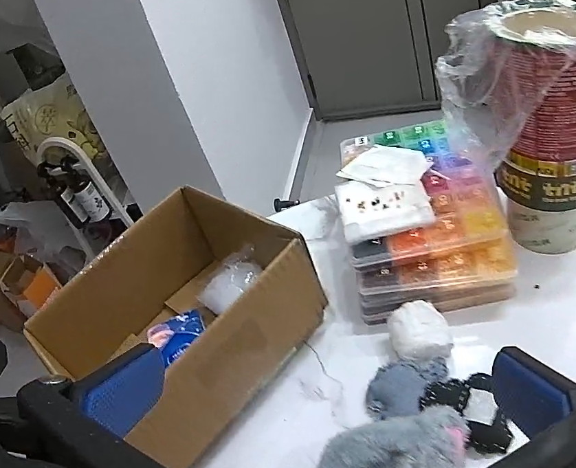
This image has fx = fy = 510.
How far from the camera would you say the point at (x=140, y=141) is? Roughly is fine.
45 in.
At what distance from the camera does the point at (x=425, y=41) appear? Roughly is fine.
70 in.
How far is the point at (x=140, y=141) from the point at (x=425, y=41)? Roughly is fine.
46 in.
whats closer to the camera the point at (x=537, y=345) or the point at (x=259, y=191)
The point at (x=537, y=345).
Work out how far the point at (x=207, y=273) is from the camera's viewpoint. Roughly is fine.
20 in.
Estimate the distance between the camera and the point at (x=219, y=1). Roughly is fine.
50 in.
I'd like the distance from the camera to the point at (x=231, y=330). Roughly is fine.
14 in.
